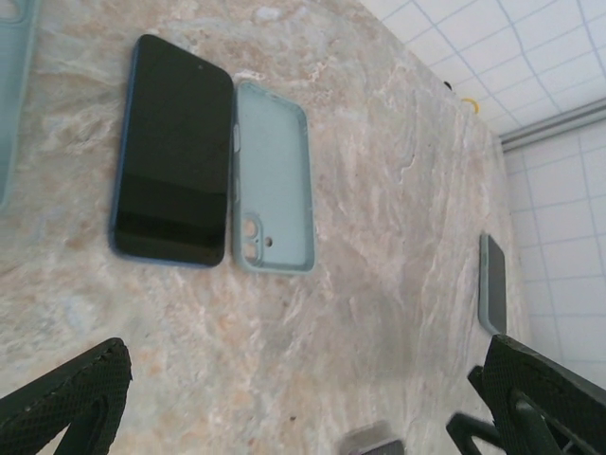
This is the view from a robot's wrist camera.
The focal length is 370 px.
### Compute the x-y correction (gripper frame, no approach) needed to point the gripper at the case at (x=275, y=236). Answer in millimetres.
Move 23 mm left and 64 mm down.

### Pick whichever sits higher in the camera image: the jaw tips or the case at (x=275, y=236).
In the camera image, the case at (x=275, y=236) appears higher than the jaw tips.

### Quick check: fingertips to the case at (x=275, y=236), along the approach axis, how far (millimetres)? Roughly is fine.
Approximately 182 mm.

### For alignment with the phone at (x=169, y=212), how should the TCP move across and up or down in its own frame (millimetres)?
You'd move 83 mm left and 21 mm down.

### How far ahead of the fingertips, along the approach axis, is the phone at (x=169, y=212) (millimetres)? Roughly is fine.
134 mm.

